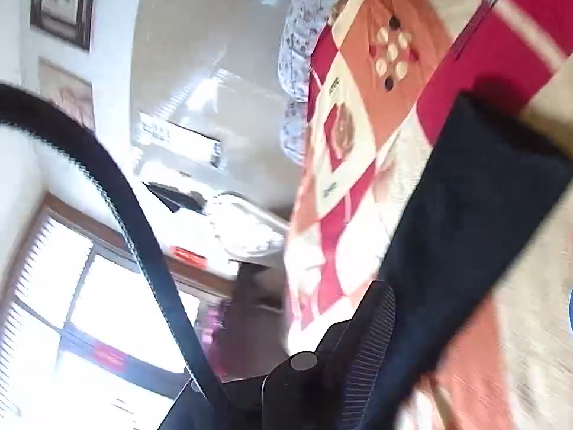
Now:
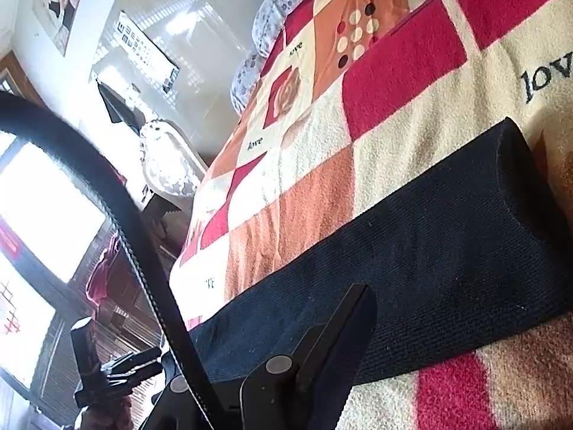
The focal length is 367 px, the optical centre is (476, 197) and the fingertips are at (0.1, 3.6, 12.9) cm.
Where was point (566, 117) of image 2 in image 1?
out of view
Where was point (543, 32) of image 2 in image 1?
out of view
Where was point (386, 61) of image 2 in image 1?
[461, 87]
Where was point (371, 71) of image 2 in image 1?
[449, 103]
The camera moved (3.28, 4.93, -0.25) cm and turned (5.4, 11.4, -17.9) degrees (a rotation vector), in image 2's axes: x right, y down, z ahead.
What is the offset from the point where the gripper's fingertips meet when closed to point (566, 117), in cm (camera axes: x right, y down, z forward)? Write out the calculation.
Match in image 1: out of view, so can't triangulate
Depth by eye ~ 17.6 cm
Right of the camera ~ 4.5 cm
Down from the camera ~ -4.0 cm
From the fingertips = (right, down, depth) - fingertips = (4.5, -4.0, 17.6) - (0.1, 3.6, 12.9) = (4.4, -7.6, 4.7) cm
If I closed now, would that point be between the fingertips? no
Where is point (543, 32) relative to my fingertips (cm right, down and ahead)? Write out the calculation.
Match in image 1: out of view, so can't triangulate
Depth by eye ~ 21.5 cm
Right of the camera ~ 4.3 cm
Down from the camera ~ -10.5 cm
From the fingertips = (right, down, depth) - fingertips = (4.3, -10.5, 21.5) - (0.1, 3.6, 12.9) = (4.2, -14.1, 8.6) cm
If I closed now, would that point be between the fingertips? no
